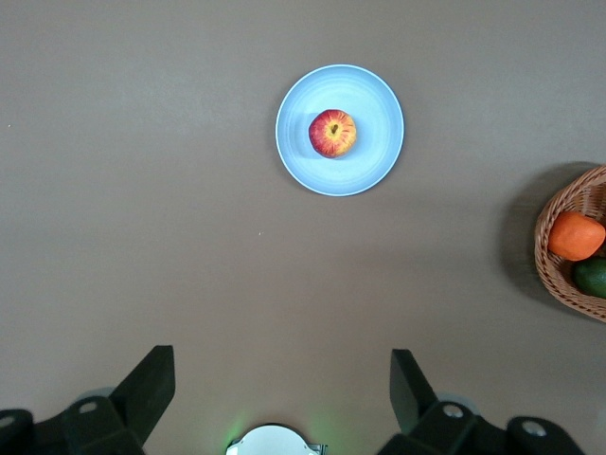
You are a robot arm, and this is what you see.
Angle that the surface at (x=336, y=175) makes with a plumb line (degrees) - 75 deg
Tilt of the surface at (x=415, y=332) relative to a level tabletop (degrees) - 0 deg
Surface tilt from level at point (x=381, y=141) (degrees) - 18 deg
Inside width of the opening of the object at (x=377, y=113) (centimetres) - 19 cm
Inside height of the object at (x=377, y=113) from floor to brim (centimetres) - 2 cm
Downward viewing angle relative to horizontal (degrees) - 77 deg
